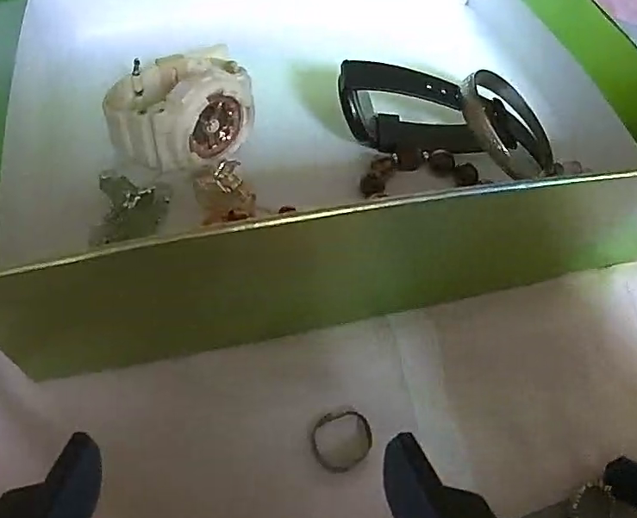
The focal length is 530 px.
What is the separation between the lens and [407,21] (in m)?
0.300

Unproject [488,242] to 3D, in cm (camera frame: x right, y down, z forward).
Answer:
(5.4, -0.6, 16.4)

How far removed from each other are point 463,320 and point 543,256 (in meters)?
0.039

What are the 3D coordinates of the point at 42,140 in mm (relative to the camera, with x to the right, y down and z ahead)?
(-127, -58, 220)

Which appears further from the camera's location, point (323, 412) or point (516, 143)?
point (516, 143)

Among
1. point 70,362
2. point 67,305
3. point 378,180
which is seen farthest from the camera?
point 378,180

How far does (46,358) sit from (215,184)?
9.2cm

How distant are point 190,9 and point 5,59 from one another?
0.118 m

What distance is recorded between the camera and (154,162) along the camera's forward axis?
0.201m

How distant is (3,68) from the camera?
0.177 metres

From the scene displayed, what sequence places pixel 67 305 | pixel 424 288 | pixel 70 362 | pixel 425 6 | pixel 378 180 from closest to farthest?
1. pixel 67 305
2. pixel 70 362
3. pixel 424 288
4. pixel 378 180
5. pixel 425 6

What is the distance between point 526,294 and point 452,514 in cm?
14.1

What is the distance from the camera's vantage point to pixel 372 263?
6.07 inches

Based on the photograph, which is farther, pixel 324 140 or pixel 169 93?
pixel 324 140

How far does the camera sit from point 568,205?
15.7cm

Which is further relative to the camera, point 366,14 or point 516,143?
point 366,14

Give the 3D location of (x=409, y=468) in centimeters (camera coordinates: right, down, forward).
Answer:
(1.9, 4.2, 10.0)

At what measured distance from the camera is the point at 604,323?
206mm

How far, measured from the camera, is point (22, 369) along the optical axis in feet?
0.501

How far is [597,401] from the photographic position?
187mm

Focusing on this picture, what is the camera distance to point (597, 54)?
22.5cm

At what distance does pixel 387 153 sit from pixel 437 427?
4.80 inches

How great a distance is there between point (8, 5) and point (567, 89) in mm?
277
